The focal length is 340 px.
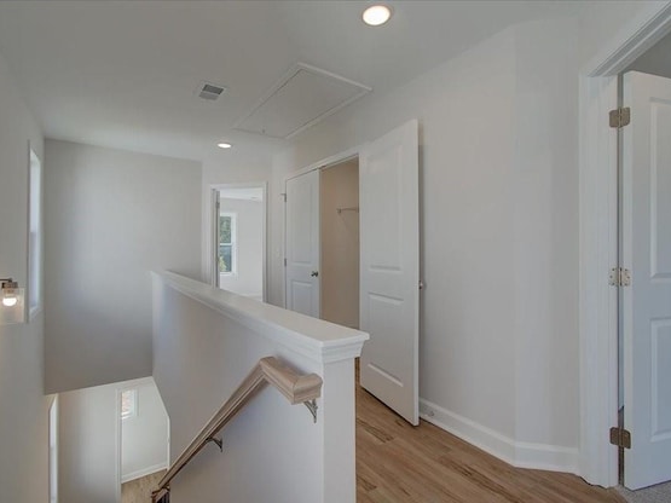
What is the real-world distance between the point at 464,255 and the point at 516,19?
1.29 m

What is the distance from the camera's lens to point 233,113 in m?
3.03

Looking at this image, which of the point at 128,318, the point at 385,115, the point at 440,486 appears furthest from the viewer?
the point at 128,318

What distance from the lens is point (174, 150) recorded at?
4.11 meters

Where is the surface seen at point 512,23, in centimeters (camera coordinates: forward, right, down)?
(186, 94, -122)

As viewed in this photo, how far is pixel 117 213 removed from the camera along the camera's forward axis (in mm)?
4038

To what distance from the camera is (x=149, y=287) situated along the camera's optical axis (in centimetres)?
420

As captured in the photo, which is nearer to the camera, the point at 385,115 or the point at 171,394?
the point at 385,115

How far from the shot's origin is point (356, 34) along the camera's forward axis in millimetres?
1954

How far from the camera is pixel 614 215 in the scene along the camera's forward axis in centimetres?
167

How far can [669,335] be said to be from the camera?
1720mm

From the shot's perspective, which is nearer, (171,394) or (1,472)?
(1,472)

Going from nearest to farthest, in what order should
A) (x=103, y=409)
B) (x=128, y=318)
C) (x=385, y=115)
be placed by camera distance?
(x=385, y=115)
(x=128, y=318)
(x=103, y=409)

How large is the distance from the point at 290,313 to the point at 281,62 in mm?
1714

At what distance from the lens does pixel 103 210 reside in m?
3.96

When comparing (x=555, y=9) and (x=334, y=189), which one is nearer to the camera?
(x=555, y=9)

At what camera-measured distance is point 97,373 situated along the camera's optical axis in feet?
12.9

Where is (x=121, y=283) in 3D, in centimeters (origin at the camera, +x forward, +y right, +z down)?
(404, -257, 38)

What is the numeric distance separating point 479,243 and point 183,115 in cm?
272

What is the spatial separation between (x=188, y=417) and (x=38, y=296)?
86.9 inches

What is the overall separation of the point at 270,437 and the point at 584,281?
165 cm

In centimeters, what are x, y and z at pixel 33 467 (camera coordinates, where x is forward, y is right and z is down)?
(277, -251, 179)

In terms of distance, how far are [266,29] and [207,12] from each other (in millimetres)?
314
